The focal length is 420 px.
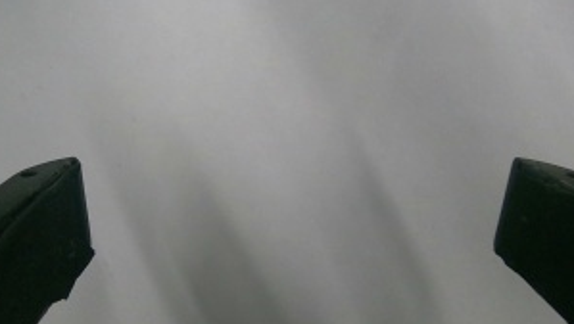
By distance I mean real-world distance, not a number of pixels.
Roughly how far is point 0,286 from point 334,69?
4.15 inches

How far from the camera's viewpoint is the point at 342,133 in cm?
13.2

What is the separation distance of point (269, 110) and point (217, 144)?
0.02m

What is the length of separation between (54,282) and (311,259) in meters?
0.07

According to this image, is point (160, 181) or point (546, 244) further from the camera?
point (160, 181)

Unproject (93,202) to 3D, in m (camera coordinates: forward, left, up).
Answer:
(0.128, 0.062, -0.013)

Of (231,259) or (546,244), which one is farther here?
(231,259)

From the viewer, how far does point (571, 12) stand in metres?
0.14

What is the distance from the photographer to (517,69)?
135 mm

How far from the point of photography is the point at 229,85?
0.433 ft

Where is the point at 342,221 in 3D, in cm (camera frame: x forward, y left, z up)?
(13.0, -1.7, -1.8)

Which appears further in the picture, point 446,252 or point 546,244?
point 446,252

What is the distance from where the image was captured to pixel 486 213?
0.430 ft

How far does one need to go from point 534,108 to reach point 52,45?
0.507 ft

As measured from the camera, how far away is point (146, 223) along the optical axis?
0.13m

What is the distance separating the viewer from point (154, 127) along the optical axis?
13.0 cm

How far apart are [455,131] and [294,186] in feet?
0.17

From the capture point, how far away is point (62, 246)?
0.246 ft

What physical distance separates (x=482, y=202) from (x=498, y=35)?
0.173ft

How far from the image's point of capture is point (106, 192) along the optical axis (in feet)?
0.42

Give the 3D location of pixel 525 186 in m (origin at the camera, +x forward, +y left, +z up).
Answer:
(0.086, -0.047, -0.005)
